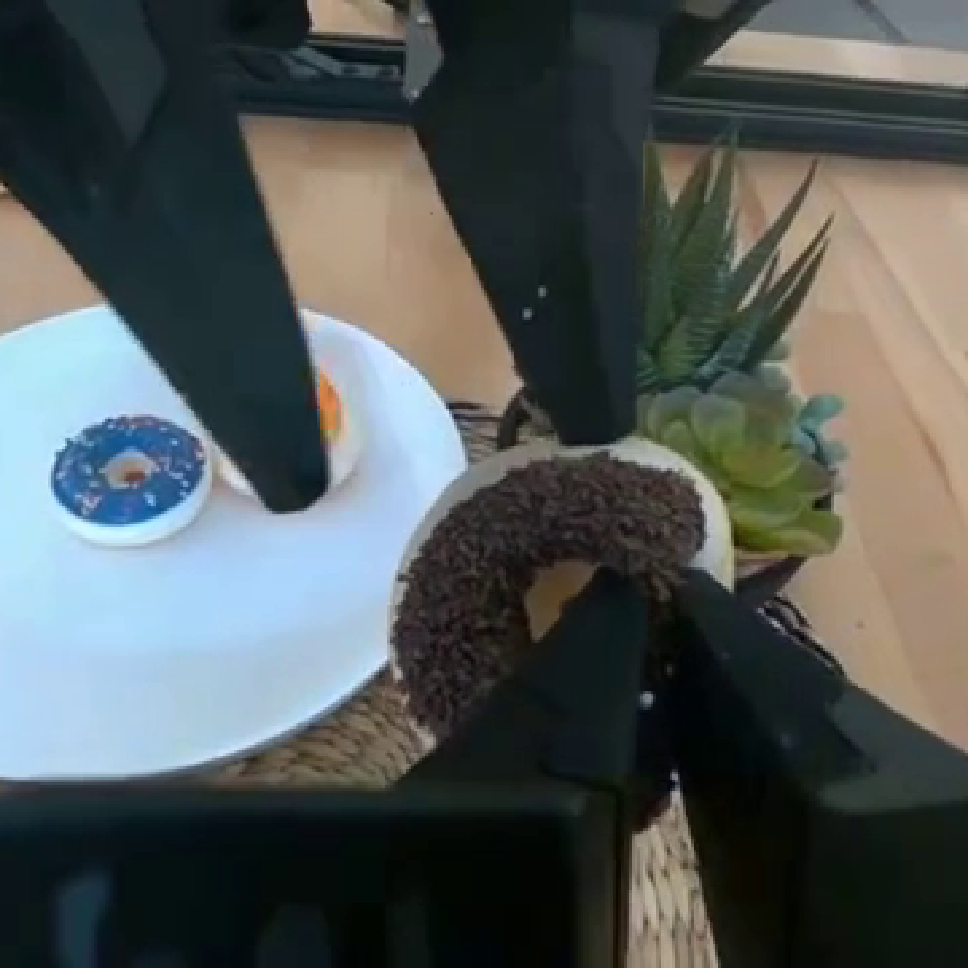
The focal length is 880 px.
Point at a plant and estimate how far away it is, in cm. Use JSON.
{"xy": [732, 428], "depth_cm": 24.5}
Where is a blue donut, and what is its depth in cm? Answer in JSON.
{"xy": [130, 469], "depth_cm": 29.1}
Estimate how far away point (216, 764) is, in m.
0.232
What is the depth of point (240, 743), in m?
0.232
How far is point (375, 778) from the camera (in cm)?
24.8
